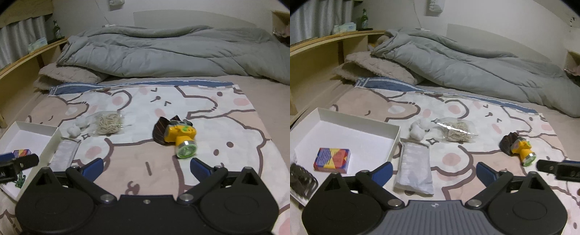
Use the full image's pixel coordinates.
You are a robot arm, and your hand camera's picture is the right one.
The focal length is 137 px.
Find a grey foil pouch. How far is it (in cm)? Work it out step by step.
Location: (415, 166)
Edge pixels: (398, 164), (431, 170)
Size in the image = √((431 − 398)² + (170 − 164)²) = 34 px
Actual size ≈ 7.3 cm
Distance = focal length × actual size / size in the image = 137 × 7.3 / 34 = 29.4 cm
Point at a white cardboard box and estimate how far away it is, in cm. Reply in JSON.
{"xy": [396, 139], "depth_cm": 30.9}
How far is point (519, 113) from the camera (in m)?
0.542
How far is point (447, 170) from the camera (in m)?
0.307
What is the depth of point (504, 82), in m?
0.680
